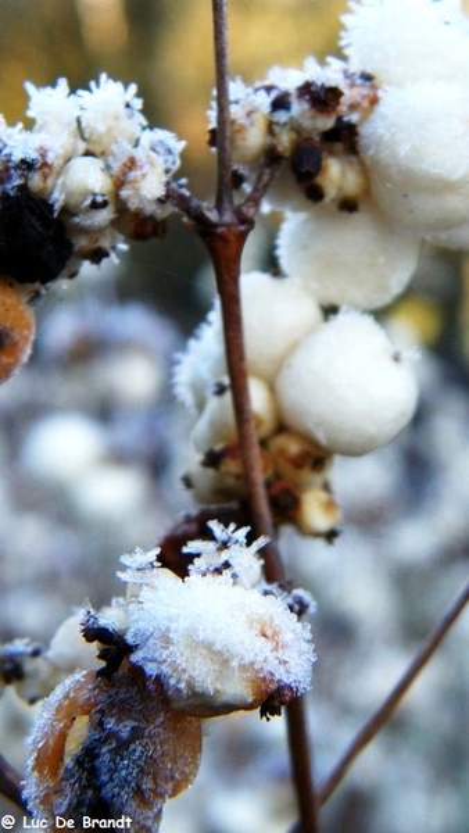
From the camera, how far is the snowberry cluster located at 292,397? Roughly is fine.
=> 10 cm
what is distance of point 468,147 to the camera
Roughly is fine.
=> 10 cm
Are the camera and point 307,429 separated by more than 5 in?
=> No
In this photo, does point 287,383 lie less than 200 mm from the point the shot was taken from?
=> Yes
